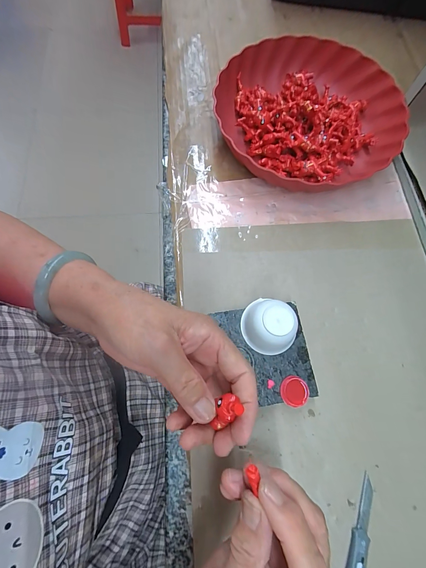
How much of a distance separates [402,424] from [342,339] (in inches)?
3.91

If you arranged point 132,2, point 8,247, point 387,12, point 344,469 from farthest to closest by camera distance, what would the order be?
1. point 132,2
2. point 387,12
3. point 344,469
4. point 8,247

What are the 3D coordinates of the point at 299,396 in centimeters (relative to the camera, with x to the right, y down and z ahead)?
(8.4, 10.9, 25.7)

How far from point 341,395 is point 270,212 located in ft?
0.75

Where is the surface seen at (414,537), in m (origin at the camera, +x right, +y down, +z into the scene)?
(0.186, 0.233, 0.243)

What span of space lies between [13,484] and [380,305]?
36.8 centimetres

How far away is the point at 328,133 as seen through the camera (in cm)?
34.2

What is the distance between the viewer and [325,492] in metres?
0.25

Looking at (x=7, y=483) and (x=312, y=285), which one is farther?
(x=312, y=285)

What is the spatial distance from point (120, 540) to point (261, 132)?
0.52 m

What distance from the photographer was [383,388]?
0.932 feet

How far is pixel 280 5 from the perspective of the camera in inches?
18.62

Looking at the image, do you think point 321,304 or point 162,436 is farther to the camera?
point 162,436

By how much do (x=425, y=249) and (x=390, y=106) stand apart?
205 mm

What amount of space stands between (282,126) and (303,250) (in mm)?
170

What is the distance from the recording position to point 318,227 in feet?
1.11

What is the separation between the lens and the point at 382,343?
30.0 centimetres

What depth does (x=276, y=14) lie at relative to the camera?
0.47 meters

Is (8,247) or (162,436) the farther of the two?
(162,436)

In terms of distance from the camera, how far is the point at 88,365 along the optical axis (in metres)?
0.25

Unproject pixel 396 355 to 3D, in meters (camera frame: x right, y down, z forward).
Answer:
(0.205, 0.080, 0.296)

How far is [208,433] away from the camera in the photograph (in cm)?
17.5

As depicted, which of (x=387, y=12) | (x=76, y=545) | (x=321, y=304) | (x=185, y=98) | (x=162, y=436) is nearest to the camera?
(x=76, y=545)
